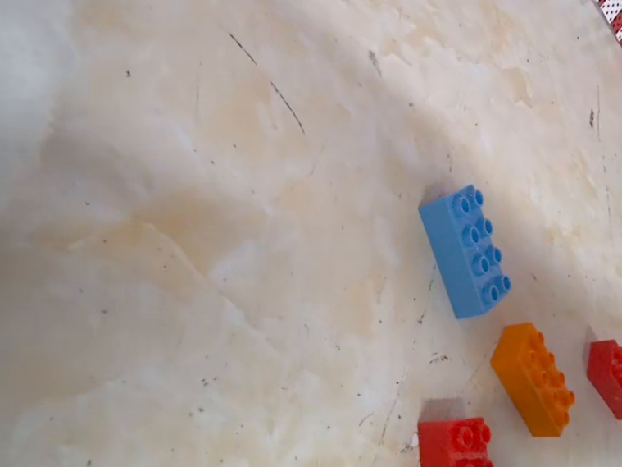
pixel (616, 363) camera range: 39.0 cm.
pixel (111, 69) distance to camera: 20.4 cm.
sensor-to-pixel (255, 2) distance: 25.6 cm.
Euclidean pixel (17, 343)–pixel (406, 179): 19.8 cm.
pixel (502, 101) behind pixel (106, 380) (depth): 21.8 cm.
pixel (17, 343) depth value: 16.5 cm.
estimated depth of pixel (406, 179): 29.9 cm.
